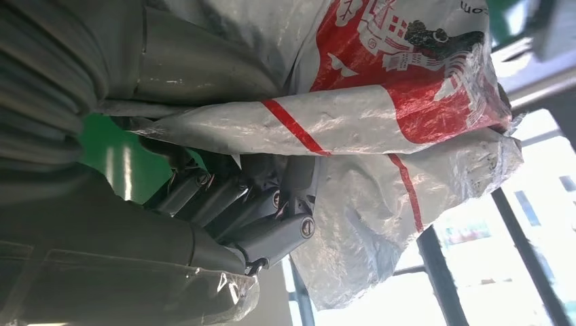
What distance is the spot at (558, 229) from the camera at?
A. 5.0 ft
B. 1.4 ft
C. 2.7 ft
A

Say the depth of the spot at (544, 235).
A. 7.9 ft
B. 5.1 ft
B

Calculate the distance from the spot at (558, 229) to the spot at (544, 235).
0.2 ft

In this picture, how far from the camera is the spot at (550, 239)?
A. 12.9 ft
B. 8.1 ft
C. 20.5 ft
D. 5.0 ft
D

